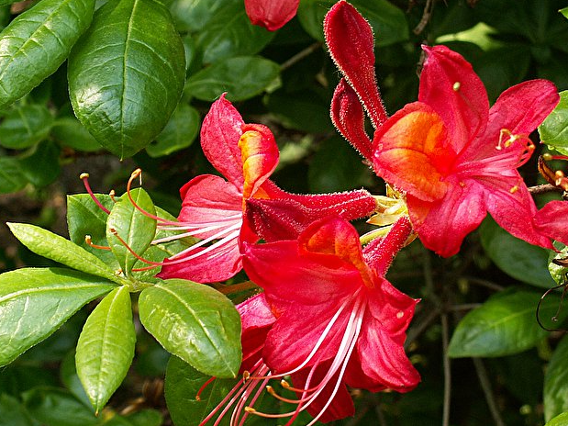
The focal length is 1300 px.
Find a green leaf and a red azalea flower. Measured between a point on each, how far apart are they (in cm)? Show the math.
Green leaf: at (127, 72), depth ≈ 38.1 cm
Red azalea flower: at (334, 317), depth ≈ 35.2 cm
Difference in the image plane ≈ 9.2 cm
Depth difference = 38.1 − 35.2 = 2.9 cm
Straight-line distance = √(difference in the image plane² + depth difference²) = √(9.2² + 2.9²) = 9.6 cm
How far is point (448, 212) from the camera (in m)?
0.34
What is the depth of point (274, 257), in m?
0.34
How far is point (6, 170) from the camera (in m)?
0.54
